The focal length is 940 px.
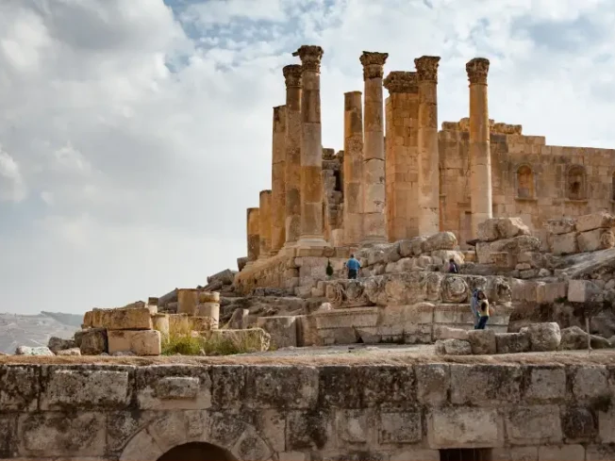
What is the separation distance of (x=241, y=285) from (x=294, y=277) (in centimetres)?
591

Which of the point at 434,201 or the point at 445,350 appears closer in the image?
the point at 445,350

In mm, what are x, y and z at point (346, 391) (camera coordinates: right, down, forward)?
(338, 1393, 8105)

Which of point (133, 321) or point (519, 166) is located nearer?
point (133, 321)

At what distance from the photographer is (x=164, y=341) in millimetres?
17401

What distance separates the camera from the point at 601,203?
37.3 m

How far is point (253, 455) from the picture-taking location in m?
7.88

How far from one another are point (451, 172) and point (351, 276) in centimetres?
1290

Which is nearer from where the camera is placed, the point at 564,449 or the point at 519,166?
the point at 564,449

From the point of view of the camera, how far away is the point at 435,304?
16.0 metres

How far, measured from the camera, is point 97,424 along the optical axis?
25.2 ft

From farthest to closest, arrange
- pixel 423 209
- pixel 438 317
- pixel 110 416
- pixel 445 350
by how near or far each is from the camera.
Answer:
pixel 423 209, pixel 438 317, pixel 445 350, pixel 110 416

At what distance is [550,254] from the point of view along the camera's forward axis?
71.9 ft

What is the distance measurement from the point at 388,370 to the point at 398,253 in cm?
1584

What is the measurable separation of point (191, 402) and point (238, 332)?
30.3 ft

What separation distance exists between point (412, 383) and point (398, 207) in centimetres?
2431

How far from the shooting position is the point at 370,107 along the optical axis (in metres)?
30.7

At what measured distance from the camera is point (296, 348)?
16.7 metres

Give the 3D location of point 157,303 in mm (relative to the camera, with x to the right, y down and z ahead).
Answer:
(-5079, 2467, 31835)

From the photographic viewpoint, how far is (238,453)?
7.85 m

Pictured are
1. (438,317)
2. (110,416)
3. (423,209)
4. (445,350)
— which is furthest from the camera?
(423,209)

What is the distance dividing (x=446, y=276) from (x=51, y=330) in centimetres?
4501

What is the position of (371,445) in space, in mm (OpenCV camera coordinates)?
(551, 1862, 8130)
